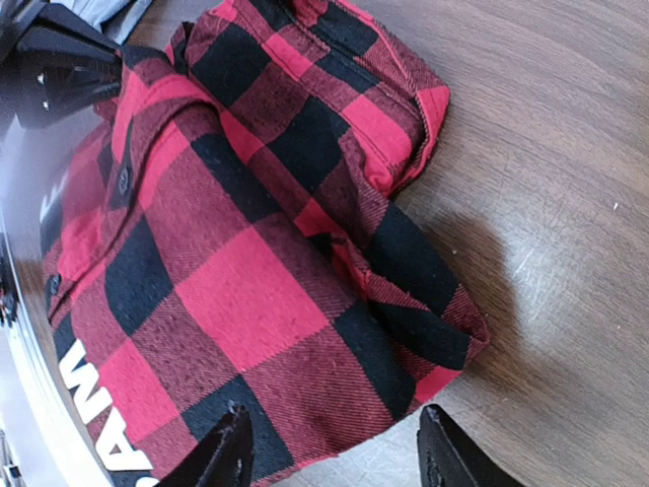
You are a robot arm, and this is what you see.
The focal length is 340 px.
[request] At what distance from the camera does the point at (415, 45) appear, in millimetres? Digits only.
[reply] 144
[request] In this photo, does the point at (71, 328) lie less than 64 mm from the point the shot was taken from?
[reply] no
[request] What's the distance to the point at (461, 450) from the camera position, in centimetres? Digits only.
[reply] 6.4
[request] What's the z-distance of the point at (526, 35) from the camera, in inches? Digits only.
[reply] 4.8
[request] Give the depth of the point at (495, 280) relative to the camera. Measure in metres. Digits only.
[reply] 0.123
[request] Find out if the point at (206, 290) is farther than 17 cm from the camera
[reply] no
